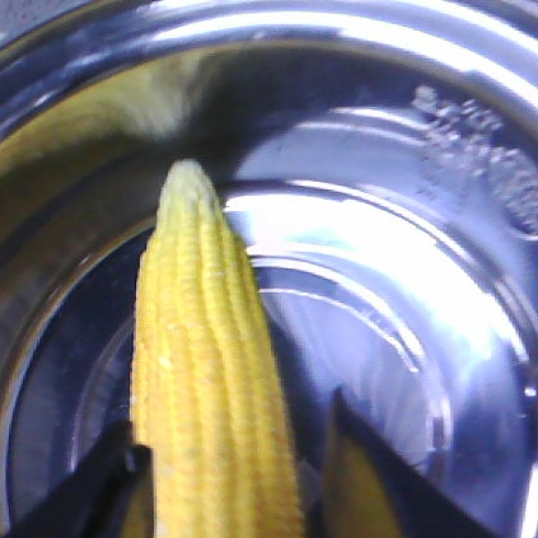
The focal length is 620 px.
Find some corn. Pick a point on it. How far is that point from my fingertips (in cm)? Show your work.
Where the fingertips would meet: at (238, 462), depth: about 11.7 cm
Corn: at (242, 448), depth: about 10.1 cm
Ahead = object depth - fingertip depth = 10.1 - 11.7 = -1.6 cm
Right of the fingertips: about 0.0 cm
Down from the fingertips: about -0.7 cm
Straight-line distance = sqrt(ahead^2 + right^2 + down^2) = sqrt((-1.6)^2 + 0.0^2 + (-0.7)^2) = 1.7 cm
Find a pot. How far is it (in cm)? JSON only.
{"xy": [417, 164], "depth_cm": 21.2}
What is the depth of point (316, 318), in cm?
24.0
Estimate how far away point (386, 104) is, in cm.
19.9
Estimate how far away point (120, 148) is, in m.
0.225
